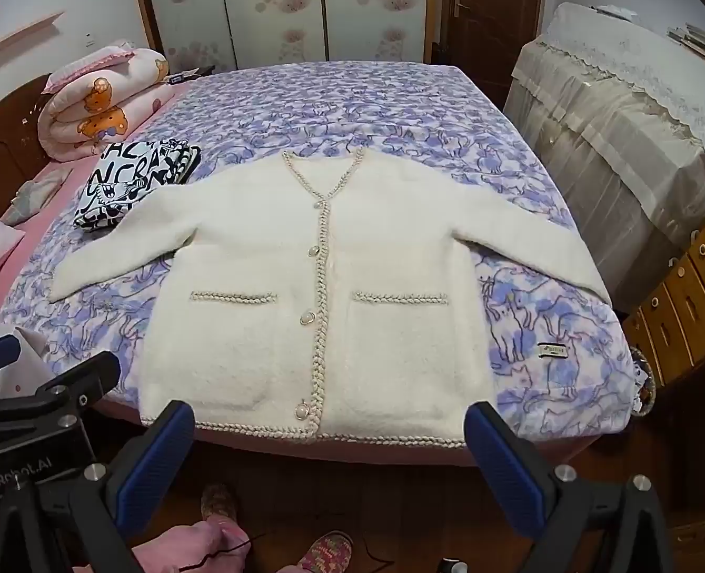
For the log: distance between the surface at column 320, row 183 and the surface at column 340, row 58? I need it in cm. No need to be exact. Don't use digits.

Two hundred centimetres.

For the log: distance between the surface at column 281, row 380 and the surface at column 266, row 442? I need it in cm. No need to be exact. Don't use digits.

Ten centimetres.

For the log: distance between the surface at column 232, row 363 and the surface at column 232, row 151? I need it in cm. No need to be exact. Don't use digits.

Sixty-six centimetres.

Is the surface at column 138, row 95 nearer the camera than the surface at column 340, row 58, or is it the reverse?

The surface at column 138, row 95.

nearer the camera? the surface at column 232, row 151 or the surface at column 320, row 183

The surface at column 320, row 183.

What distance separates the surface at column 266, row 442 from the camera? I need it in cm. No need to be exact. Don't use digits.

Forty-one centimetres.

